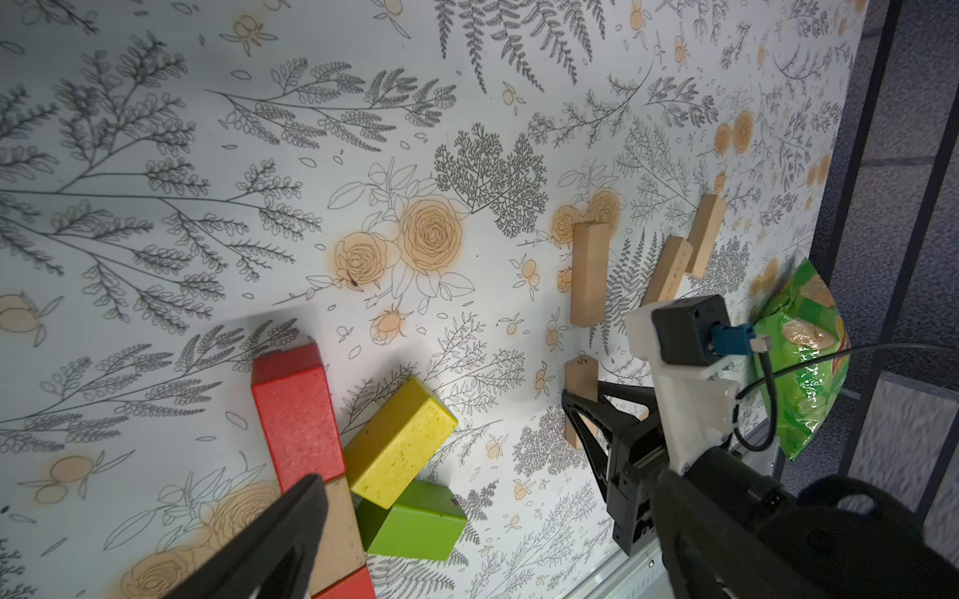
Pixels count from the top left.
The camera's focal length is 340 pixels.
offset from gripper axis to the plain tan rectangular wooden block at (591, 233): 7.8 centimetres to the right, then 1.6 centimetres up.
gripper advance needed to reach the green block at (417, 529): 5.9 centimetres.
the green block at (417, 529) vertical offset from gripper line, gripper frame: 11.9 centimetres down.
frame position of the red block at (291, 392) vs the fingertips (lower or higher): Higher.
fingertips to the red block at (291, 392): 10.1 centimetres.
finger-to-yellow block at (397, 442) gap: 10.0 centimetres.
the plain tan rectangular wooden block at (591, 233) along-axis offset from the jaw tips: 17.5 centimetres.
